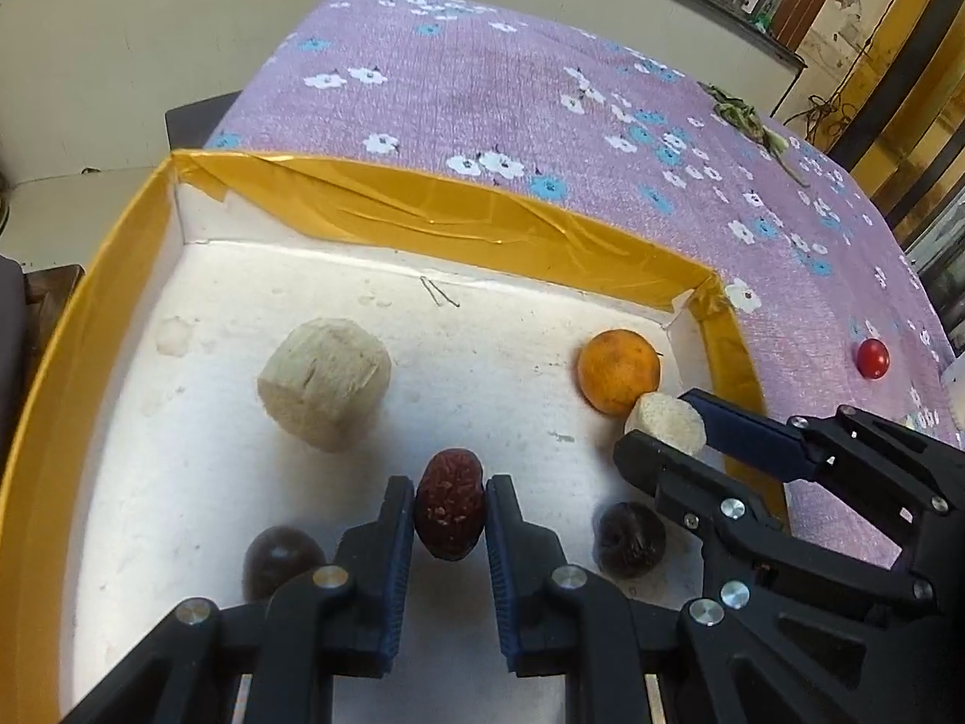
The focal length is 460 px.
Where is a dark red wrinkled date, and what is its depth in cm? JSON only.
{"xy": [449, 511], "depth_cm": 10.9}
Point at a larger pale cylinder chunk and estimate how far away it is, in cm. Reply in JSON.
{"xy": [325, 384], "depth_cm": 11.4}
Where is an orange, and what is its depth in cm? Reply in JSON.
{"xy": [618, 369], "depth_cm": 15.1}
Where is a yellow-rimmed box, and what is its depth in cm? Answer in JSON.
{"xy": [381, 206], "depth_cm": 15.5}
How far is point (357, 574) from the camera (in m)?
0.077
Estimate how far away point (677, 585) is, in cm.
14.1
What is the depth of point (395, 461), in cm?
14.0
